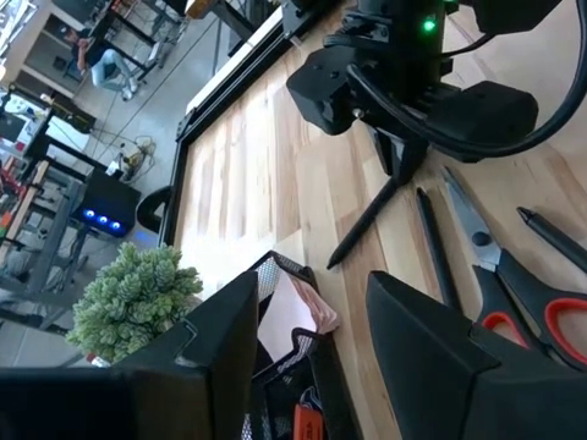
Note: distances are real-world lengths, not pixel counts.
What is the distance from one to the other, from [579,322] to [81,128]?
5500 millimetres

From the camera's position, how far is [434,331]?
7.0 cm

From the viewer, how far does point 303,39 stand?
0.65 m

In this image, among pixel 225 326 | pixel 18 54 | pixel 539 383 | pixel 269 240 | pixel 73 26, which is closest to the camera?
pixel 539 383

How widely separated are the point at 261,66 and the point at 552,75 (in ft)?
1.68

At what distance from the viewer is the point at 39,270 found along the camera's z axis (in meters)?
3.31

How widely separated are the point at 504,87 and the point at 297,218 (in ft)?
0.83

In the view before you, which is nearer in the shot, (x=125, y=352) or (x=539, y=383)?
(x=539, y=383)

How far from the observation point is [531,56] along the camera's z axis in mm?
322

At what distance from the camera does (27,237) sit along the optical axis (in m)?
3.44

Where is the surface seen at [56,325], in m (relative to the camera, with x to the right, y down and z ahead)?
(-2.152, 0.962, 3.514)

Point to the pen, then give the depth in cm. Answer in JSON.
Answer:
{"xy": [361, 226], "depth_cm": 36.8}

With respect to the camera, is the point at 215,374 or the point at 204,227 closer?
the point at 215,374

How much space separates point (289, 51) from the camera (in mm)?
677

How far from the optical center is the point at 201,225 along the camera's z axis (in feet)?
2.05

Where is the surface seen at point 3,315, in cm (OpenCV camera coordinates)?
(-256.4, 84.7, 339.1)

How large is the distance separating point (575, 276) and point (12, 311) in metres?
4.29

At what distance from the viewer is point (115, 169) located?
4.51 metres
